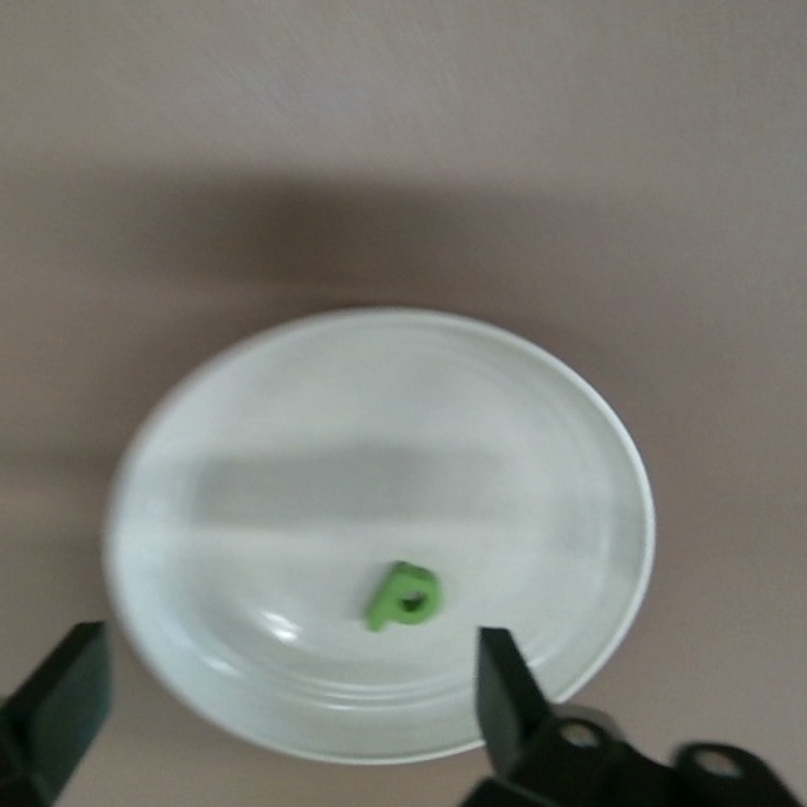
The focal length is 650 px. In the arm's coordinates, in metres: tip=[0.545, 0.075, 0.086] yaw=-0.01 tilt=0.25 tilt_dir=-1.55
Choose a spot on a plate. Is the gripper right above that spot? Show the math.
Plate: pixel (350, 444)
Where the gripper would land: (308, 478)
Offset right in the picture ≈ 0.016 m
Offset up in the picture ≈ 0.014 m
Picture right, in the arm's axes = (cos(yaw), sin(yaw)) = (cos(-0.01), sin(-0.01)) = (1.000, -0.010)
Picture up, in the arm's axes = (-sin(yaw), cos(yaw)) = (0.010, 1.000)
Move = offset right × picture right + offset up × picture up = 0.016 × (1.000, -0.010) + 0.014 × (0.010, 1.000) = (0.016, 0.014) m
Target = tip + move = (0.545, 0.075) + (0.016, 0.014) = (0.561, 0.089) m
Distance to move = √(0.016² + 0.014²) = 0.021 m
Lined up (within 0.02 m)? 0.021 ≥ 0.02, so no
